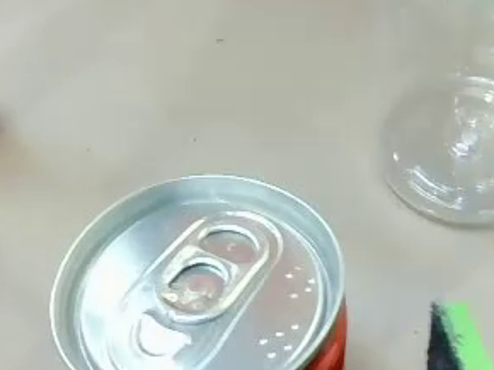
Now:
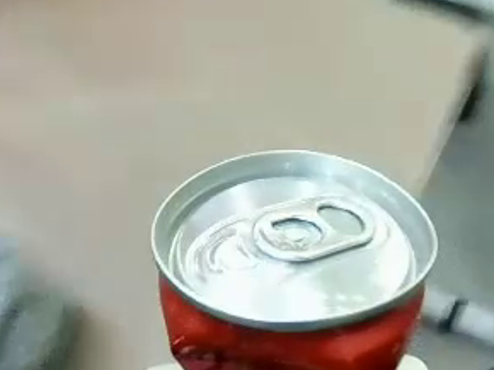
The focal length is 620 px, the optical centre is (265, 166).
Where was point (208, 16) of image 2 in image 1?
[431, 137]
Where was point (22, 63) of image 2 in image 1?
[111, 153]
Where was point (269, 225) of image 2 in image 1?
moved
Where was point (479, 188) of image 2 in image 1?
out of view
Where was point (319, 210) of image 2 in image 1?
moved
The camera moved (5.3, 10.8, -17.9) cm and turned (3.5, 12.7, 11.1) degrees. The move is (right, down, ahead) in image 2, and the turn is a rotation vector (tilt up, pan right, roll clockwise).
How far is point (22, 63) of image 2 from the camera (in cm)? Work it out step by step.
Same point in image 1: (111, 153)
Lens distortion: too large to triangulate
Depth by eye ~ 43.8 cm
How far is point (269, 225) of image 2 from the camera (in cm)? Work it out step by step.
Same point in image 1: it moved, so can't triangulate
Depth by eye ~ 10.4 cm
